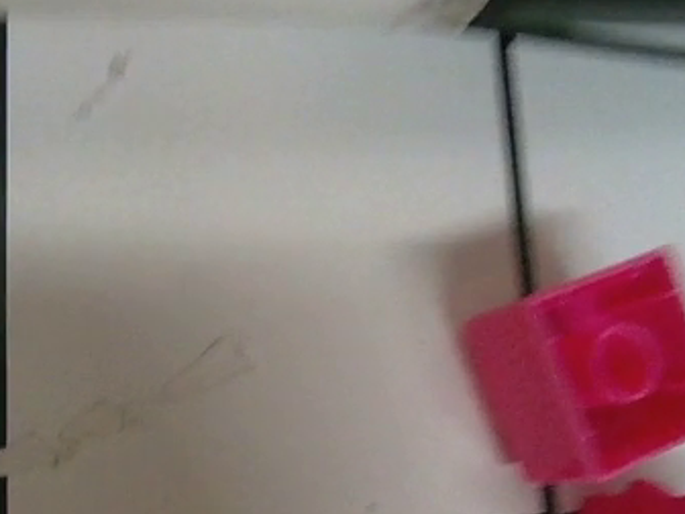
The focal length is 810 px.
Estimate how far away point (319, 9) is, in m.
0.118
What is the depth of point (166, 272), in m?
0.136
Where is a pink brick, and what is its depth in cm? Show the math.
Location: (600, 366)
Endpoints: (561, 286), (631, 465)
Size in pixels = √((631 − 561)² + (465 − 286)²) = 192 px
True size ≈ 3.2 cm
Depth = focal length × true size ÷ size in pixels = 810 × 3.2 ÷ 192 = 13.5 cm
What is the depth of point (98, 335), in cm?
13.1
